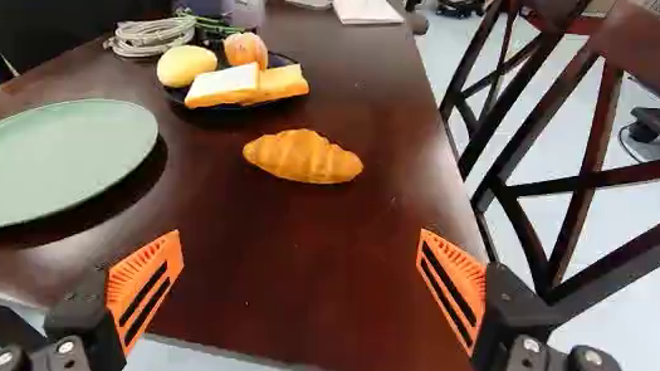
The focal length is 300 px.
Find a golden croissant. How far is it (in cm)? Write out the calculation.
Location: (303, 157)
Endpoints: (245, 148), (362, 163)
Apparent size = √((362 − 245)² + (163 − 148)²) = 118 px
True size ≈ 13.9 cm
Distance = focal length × true size / apparent size = 300 × 13.9 / 118 = 35.3 cm
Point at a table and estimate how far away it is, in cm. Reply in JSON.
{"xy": [298, 301], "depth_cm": 24.0}
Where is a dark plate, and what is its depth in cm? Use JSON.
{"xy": [220, 113], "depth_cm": 46.2}
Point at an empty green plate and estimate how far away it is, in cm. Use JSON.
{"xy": [44, 161], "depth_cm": 35.4}
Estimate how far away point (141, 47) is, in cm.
63.0
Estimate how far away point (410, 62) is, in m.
0.627
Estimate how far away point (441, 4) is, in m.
3.777
